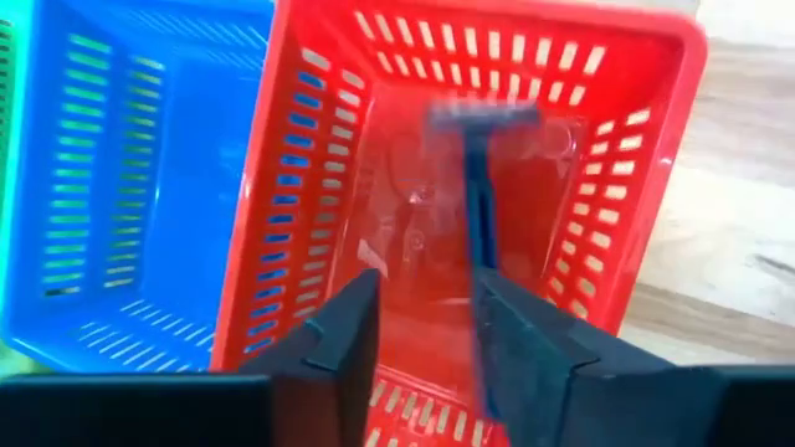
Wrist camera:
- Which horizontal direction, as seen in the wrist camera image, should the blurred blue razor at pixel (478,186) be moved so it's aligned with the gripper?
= left
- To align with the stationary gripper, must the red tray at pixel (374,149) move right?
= yes
